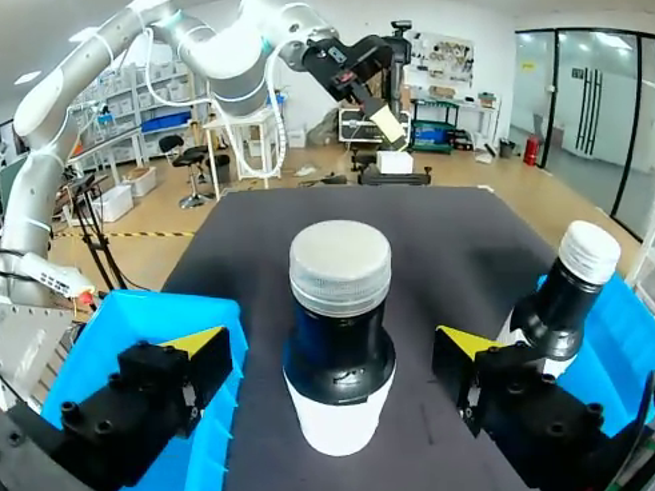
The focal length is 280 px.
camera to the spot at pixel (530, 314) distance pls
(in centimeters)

14.3 centimeters.

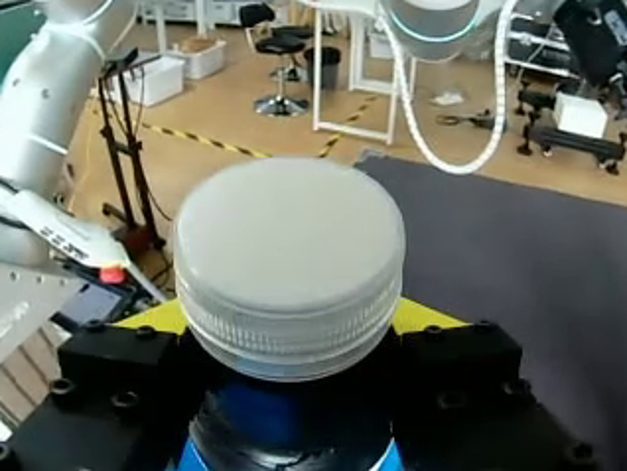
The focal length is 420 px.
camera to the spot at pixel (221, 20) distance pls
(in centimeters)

388.8 centimeters.

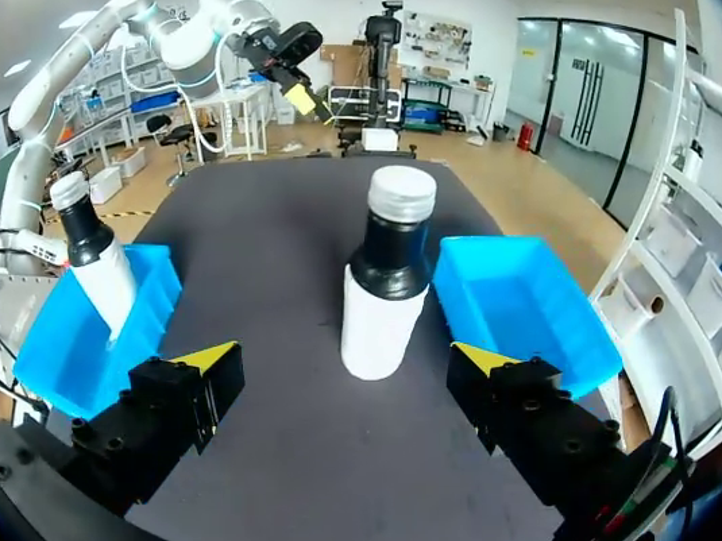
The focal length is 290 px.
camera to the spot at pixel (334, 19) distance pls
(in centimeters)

281.5 centimeters.

